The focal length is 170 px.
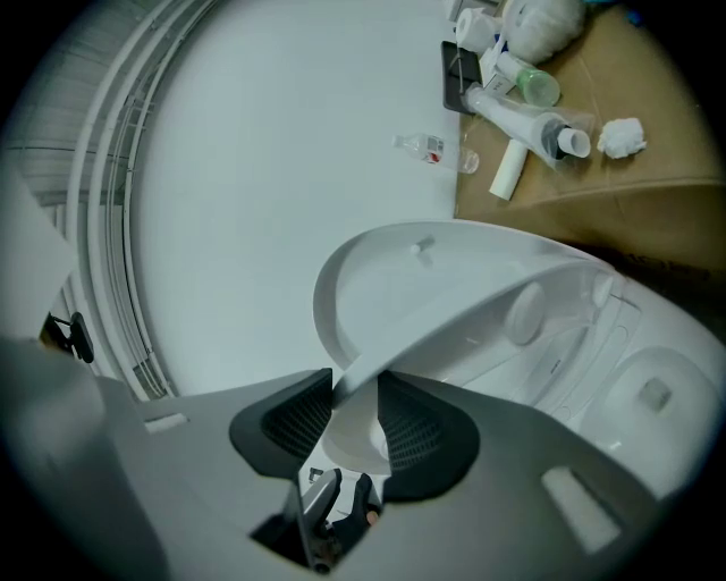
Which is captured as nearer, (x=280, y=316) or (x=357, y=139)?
(x=357, y=139)

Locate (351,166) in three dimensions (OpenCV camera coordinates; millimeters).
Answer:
(-29, -362, 442)

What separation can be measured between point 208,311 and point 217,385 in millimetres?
544

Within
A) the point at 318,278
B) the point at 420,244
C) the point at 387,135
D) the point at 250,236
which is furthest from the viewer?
the point at 250,236

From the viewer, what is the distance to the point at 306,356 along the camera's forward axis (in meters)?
0.648

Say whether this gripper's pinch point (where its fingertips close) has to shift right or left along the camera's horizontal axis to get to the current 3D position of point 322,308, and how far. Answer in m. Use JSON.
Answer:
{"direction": "left", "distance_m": 0.068}

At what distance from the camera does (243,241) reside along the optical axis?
0.540 m

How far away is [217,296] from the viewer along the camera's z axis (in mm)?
621

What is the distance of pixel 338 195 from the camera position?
0.471m

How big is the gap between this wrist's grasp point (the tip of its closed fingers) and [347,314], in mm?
231

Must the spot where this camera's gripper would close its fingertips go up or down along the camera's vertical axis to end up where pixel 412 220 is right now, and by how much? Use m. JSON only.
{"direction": "up", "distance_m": 0.145}

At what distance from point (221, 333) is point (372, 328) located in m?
0.781

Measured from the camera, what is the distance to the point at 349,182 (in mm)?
457

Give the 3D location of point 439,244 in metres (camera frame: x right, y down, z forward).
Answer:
(0.120, -0.068, 0.244)

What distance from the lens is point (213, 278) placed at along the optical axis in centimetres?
59.9

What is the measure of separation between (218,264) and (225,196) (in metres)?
0.272

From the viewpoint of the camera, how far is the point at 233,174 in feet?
1.553

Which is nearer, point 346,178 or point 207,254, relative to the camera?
point 346,178

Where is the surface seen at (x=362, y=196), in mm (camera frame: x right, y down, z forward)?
(4, -269, 466)

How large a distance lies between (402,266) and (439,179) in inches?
13.97

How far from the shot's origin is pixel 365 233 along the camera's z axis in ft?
0.823

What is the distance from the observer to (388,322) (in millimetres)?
316

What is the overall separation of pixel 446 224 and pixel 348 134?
0.455 m

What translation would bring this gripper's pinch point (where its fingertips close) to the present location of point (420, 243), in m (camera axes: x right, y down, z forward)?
(0.098, -0.122, 0.142)

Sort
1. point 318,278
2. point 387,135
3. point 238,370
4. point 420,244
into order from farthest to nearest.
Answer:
1. point 238,370
2. point 387,135
3. point 318,278
4. point 420,244
